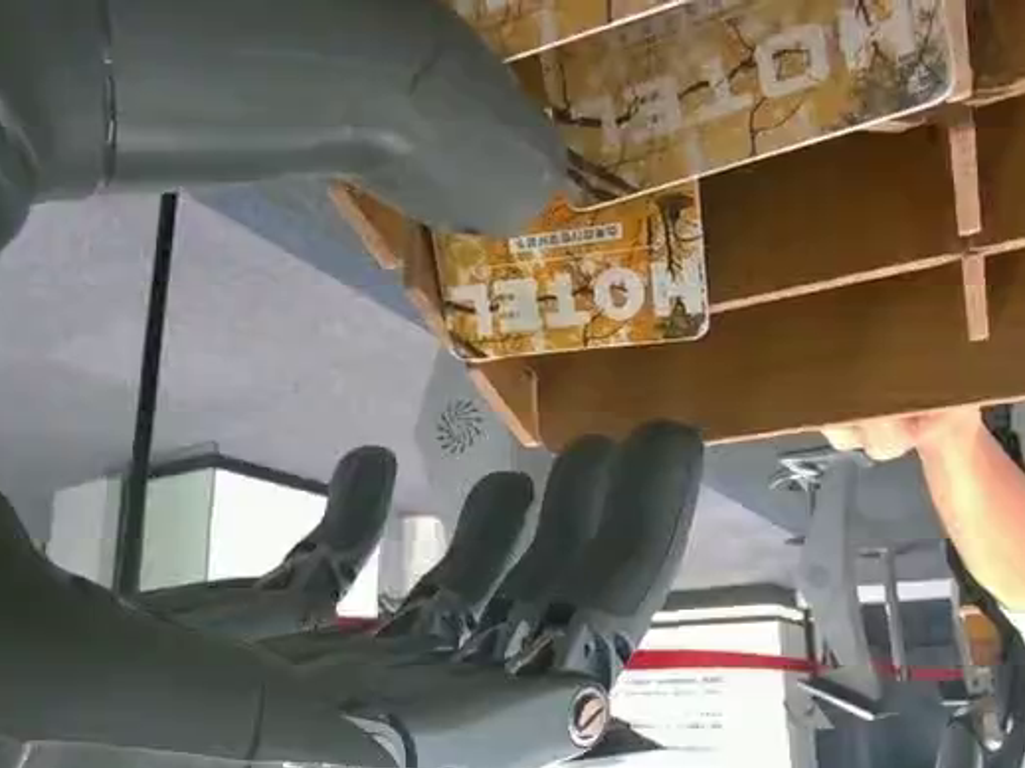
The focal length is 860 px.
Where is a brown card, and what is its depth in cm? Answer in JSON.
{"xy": [586, 286], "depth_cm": 16.3}
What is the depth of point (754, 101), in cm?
12.0
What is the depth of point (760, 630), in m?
5.359
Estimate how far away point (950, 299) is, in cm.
16.6
